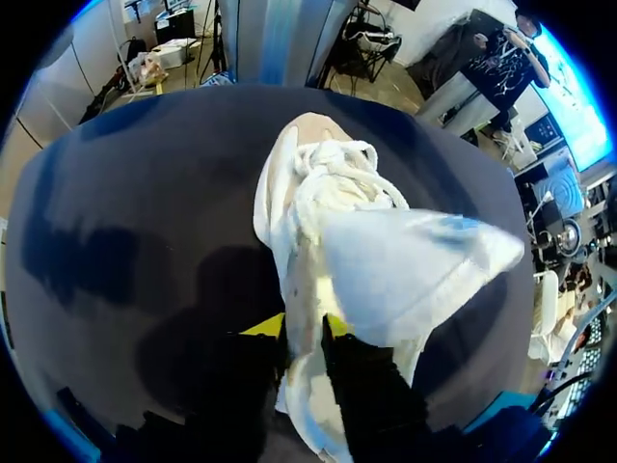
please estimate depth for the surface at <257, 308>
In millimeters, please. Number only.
171
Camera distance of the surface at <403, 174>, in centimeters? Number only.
24.6
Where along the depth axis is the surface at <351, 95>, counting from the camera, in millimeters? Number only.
1368
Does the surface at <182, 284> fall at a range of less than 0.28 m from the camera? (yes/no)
yes
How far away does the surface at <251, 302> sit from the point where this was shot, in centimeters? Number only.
17.1
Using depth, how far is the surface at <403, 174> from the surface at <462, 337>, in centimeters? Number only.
25.8
